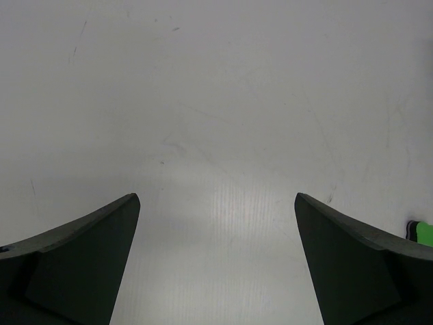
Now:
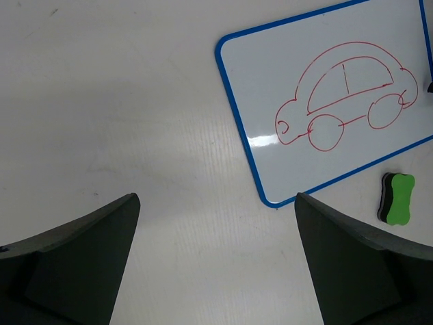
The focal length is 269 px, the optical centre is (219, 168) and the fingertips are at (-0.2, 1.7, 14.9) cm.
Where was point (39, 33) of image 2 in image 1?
[161, 39]
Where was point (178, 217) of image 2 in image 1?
[221, 202]
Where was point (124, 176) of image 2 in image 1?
[188, 155]
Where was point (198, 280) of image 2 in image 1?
[224, 268]
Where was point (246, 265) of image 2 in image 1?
[270, 268]
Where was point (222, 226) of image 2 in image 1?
[256, 223]
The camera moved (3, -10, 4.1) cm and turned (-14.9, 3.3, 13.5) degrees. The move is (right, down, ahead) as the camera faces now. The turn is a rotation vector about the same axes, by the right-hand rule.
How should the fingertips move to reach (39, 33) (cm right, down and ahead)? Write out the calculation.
Same point in image 1: (161, 39)
Lens distortion: small
With the camera's turn undone = (161, 39) rotated by (14.9, -3.3, -13.5) degrees = (89, -41)
Disparity in y = -41 − 33 = -74 px
Pixels from centre = -41 − 168 = -209 px
Depth = (focal length × move down − pixels from centre × move ahead) ÷ disparity = (269 × (-10) − (-209) × 4.1) ÷ (-74) = (-2690 − (-856.9)) ÷ (-74) = -1833.1 ÷ (-74) = 24.8 cm
Right of the camera ≈ -16.8 cm
Down from the camera ≈ -12.7 cm
From the fingertips = (right, down, depth) − fingertips = (-16.8, -12.7, 24.8) − (-0.2, 1.7, 14.9) = (-16.6, -14.4, 9.9) cm
Between the fingers? no
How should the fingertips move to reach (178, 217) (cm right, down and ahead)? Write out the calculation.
Same point in image 1: (221, 202)
Lens distortion: small
With the camera's turn undone = (221, 202) rotated by (14.9, -3.3, -13.5) degrees = (205, 133)
Disparity in y = 133 − 217 = -84 px
Pixels from centre = 133 − 168 = -35 px
Depth = (focal length × move down − pixels from centre × move ahead) ÷ disparity = (269 × (-10) − (-35) × 4.1) ÷ (-84) = (-2690 − (-143.5)) ÷ (-84) = -2546.5 ÷ (-84) = 30.3 cm
Right of the camera = (x − centre x) × depth ÷ focal length = (178 − 219) × 30.3 ÷ 269 = -4.6 cm
Down from the camera = (y − centre y) × depth ÷ focal length = (217 − 168) × 30.3 ÷ 269 = 5.5 cm
From the fingertips = (right, down, depth) − fingertips = (-4.6, 5.5, 30.3) − (-0.2, 1.7, 14.9) = (-4.4, 3.8, 15.4) cm
Between the fingers? no
